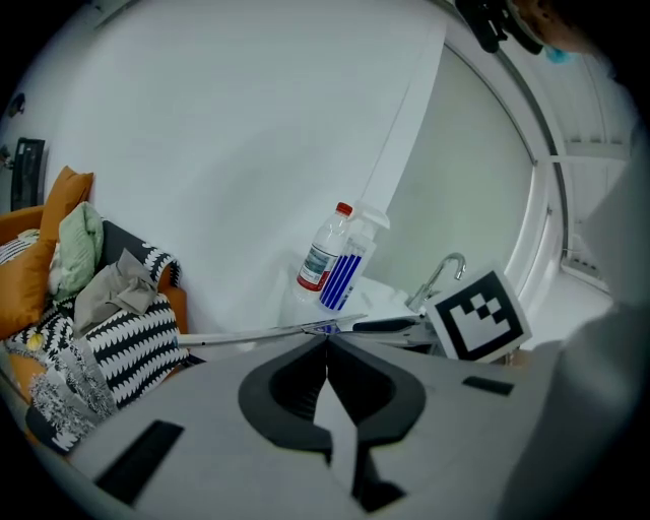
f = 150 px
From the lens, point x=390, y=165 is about 0.428 m away.
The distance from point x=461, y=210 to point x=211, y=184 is 1.198 m.
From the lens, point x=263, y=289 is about 0.512 m away.
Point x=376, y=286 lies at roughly 0.544 m from the camera.
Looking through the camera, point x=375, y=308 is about 0.453 m away.
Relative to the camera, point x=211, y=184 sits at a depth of 0.388 m.
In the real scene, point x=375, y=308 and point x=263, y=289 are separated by 0.379 m, point to point.
